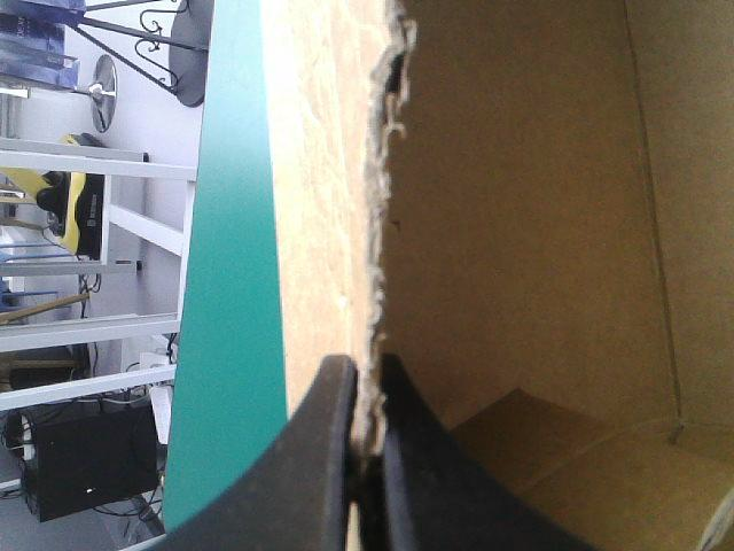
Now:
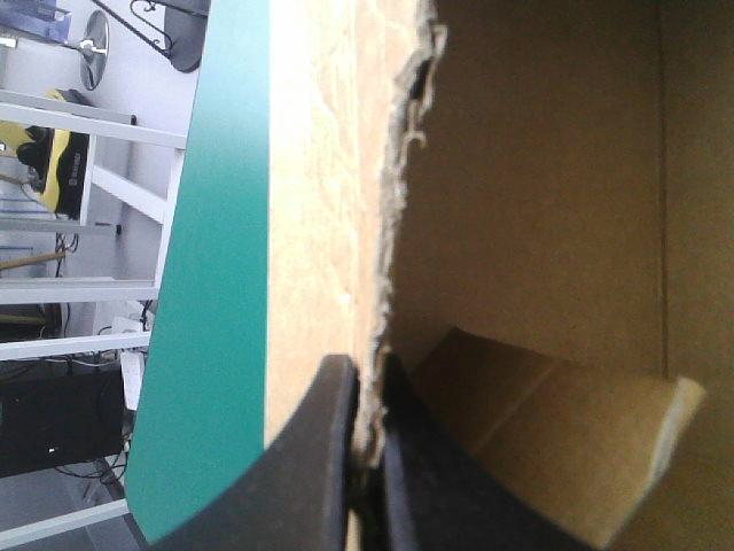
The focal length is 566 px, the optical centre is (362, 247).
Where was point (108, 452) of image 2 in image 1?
[144, 489]
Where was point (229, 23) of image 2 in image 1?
[227, 52]
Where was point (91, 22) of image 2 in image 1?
[98, 66]
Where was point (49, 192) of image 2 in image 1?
[70, 235]
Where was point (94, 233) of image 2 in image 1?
[115, 272]
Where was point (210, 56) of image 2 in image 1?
[212, 86]
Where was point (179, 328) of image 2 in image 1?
[202, 352]
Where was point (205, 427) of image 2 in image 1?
[235, 447]
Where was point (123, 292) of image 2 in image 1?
[147, 327]
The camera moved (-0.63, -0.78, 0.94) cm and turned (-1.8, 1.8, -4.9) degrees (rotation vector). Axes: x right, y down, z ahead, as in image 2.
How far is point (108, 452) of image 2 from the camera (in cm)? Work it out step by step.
In image 1: (144, 489)
Lens distortion: small
Corrected for the turn = (144, 489) rotated by (1.8, -1.8, 4.9) degrees = (107, 451)
Parallax in x = 107 - 108 = -1 px, too small to triangulate
Depth: about 234.9 cm
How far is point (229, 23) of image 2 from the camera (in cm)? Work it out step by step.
In image 1: (227, 52)
Lens distortion: small
Corrected for the turn = (227, 52) rotated by (1.8, -1.8, 4.9) degrees = (225, 18)
Parallax in y = 18 - 23 = -5 px, too small to triangulate
Depth: about 52.1 cm
